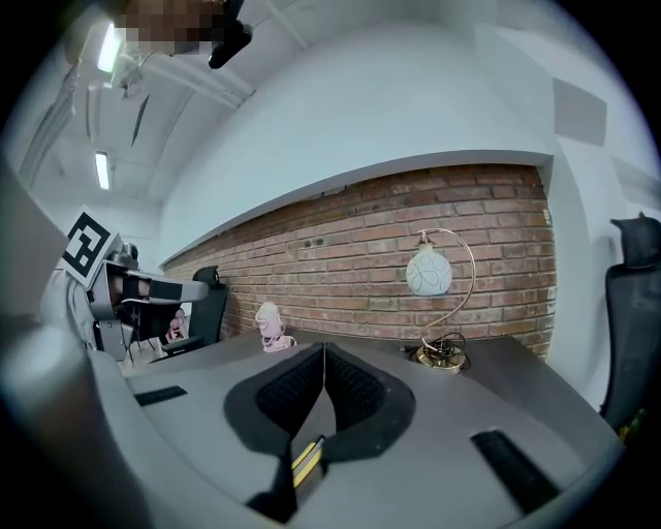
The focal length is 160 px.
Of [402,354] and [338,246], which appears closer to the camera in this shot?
[402,354]

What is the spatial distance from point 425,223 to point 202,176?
1.923m

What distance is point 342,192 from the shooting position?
682 mm

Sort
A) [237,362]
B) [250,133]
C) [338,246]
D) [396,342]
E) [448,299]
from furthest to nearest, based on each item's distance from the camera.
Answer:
[250,133] → [338,246] → [396,342] → [448,299] → [237,362]

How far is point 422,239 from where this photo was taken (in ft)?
1.351

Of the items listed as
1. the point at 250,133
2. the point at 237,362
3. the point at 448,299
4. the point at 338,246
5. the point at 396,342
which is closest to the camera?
the point at 237,362

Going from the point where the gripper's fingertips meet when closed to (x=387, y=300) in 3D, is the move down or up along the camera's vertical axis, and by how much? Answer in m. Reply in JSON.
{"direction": "down", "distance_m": 0.081}

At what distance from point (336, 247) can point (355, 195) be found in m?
0.249

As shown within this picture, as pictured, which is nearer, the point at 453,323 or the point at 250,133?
the point at 453,323

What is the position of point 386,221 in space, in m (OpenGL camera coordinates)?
(0.239, 0.182, -0.597)

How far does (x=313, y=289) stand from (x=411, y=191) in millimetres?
613

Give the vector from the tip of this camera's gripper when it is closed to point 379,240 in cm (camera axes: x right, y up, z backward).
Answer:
(21.7, 16.0, -50.4)

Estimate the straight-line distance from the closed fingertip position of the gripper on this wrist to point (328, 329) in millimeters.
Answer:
649

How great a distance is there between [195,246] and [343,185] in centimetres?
179.6

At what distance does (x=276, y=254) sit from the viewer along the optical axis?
0.862m

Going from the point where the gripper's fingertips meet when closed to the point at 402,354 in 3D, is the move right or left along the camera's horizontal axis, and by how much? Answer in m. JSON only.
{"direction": "right", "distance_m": 0.256}

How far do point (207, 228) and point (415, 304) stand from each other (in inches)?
57.60

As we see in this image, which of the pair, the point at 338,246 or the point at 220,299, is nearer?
the point at 338,246

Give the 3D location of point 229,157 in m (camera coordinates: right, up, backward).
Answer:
(-0.759, 0.845, -0.948)

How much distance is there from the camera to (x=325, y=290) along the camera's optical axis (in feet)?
2.356

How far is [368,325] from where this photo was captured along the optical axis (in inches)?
24.58

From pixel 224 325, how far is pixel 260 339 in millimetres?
783

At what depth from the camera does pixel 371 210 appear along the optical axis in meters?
0.625

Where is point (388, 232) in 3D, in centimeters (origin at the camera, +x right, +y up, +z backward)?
(24.4, 13.4, -59.4)

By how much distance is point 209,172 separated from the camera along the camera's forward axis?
112.4 cm

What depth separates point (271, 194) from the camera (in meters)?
0.703

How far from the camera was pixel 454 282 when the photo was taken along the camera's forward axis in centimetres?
48.0
